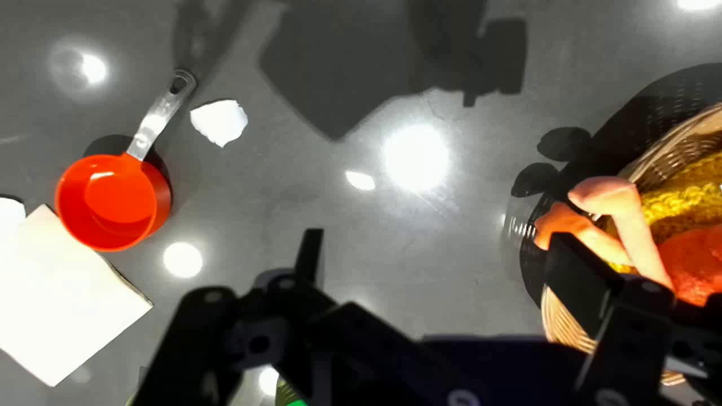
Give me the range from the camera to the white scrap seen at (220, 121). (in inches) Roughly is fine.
13 in
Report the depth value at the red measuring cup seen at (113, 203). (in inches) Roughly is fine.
14 in
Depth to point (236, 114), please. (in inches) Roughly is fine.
13 in
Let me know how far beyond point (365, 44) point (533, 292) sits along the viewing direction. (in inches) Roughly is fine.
2 in
